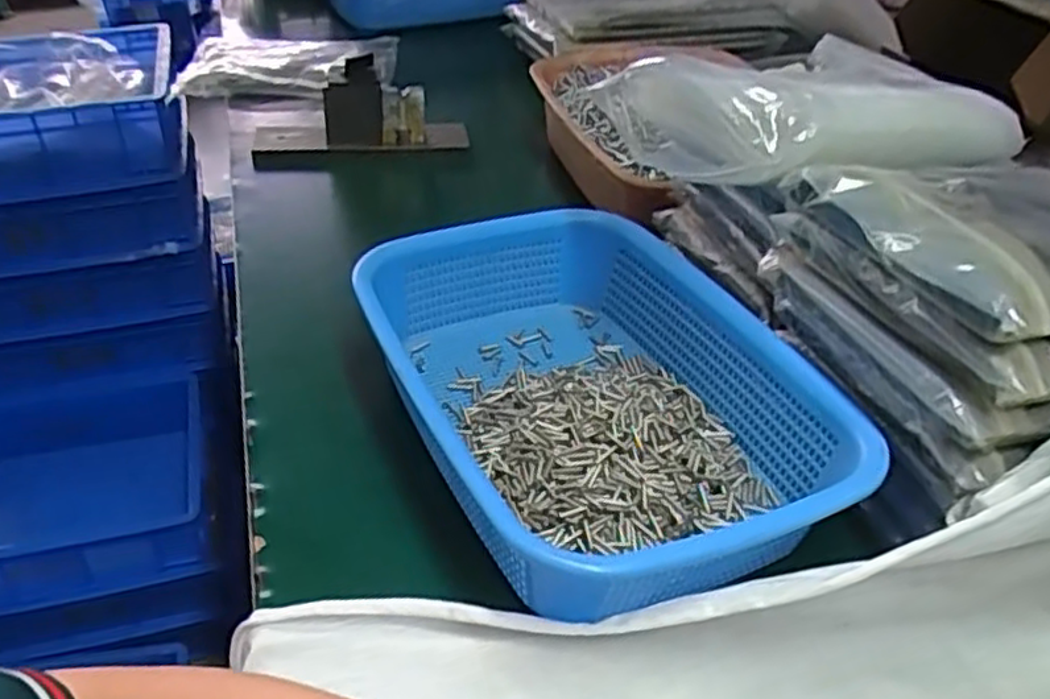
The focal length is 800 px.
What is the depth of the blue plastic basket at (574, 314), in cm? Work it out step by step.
Edges: (509, 215), (740, 581)
Real span ≈ 25.1 cm
Apparent span = √((740 - 509)² + (581 - 215)²) = 433 px
Distance from the camera = focal length × real span / apparent span = 800 × 25.1 / 433 = 46.4 cm
